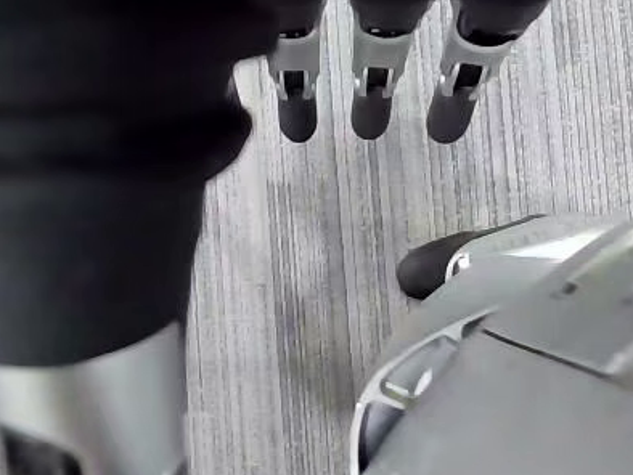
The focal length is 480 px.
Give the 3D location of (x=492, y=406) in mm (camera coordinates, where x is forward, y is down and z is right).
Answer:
(106, 36, 37)

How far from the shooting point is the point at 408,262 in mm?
579

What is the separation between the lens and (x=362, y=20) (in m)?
0.157

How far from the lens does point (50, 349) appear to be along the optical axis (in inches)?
2.63

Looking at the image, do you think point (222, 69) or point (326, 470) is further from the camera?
point (326, 470)

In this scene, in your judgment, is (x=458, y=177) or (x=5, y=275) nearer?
(x=5, y=275)

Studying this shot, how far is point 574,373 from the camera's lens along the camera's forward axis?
97mm

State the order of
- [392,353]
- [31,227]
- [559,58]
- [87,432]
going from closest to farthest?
[31,227] → [87,432] → [392,353] → [559,58]

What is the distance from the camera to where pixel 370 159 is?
61.4cm

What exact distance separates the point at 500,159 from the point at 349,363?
12.05 inches

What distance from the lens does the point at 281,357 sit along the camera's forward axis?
25.15 inches

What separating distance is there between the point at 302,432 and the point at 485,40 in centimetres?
57.6

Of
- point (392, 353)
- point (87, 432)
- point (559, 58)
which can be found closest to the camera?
point (87, 432)

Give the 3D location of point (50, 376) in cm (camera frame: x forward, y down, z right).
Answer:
(7.0, 2.0, -3.9)

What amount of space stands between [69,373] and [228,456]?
0.652m

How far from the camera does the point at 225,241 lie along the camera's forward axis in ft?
2.172

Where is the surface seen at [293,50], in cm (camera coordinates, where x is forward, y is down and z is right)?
(17.7, -6.8, -0.9)

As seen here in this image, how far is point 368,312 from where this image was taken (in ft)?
2.011

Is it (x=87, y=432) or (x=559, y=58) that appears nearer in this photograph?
(x=87, y=432)

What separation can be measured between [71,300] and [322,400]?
599 millimetres

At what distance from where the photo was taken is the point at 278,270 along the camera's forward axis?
642mm

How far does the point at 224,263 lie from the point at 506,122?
0.396 meters

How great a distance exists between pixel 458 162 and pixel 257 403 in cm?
40.0
